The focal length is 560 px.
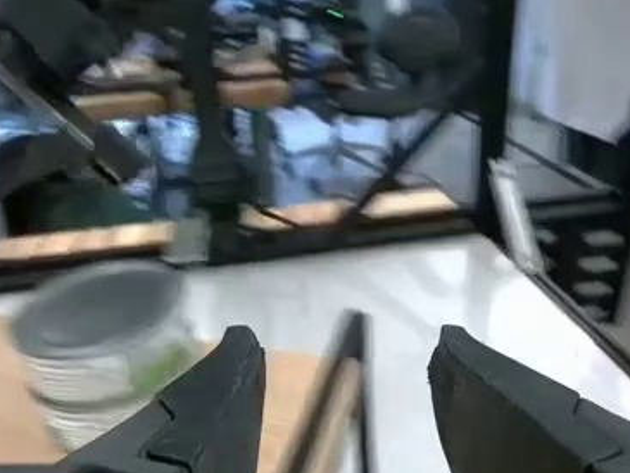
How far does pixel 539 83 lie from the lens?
3273 mm

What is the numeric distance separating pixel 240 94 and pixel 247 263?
1226mm

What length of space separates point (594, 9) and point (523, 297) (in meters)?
2.615

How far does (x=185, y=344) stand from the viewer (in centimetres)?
27.8

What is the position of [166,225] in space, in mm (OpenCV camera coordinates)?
(-226, -16, 843)

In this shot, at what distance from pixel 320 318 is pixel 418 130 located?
0.275 meters

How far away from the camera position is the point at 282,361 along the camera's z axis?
32.3cm

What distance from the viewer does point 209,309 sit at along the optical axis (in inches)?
25.75

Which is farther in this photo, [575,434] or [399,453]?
[399,453]

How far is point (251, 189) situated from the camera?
0.715 m

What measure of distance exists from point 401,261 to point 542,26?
113.11 inches

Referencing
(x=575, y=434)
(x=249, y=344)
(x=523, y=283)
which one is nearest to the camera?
(x=575, y=434)

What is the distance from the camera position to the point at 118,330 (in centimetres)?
25.5

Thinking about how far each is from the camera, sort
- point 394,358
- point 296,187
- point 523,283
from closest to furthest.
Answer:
point 394,358 → point 523,283 → point 296,187

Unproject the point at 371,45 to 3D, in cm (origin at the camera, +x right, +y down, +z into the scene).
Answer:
(24.9, -84.0, 251.6)

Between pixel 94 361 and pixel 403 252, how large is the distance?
0.562 metres

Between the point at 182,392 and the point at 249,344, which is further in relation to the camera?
the point at 249,344

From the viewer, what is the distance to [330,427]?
0.822ft

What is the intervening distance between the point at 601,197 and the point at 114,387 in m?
0.793

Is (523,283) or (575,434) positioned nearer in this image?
(575,434)

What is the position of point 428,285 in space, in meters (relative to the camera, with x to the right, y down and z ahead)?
(0.138, 0.060, 0.684)

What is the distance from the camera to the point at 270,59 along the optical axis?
86.52 inches

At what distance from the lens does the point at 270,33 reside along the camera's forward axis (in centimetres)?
232.3
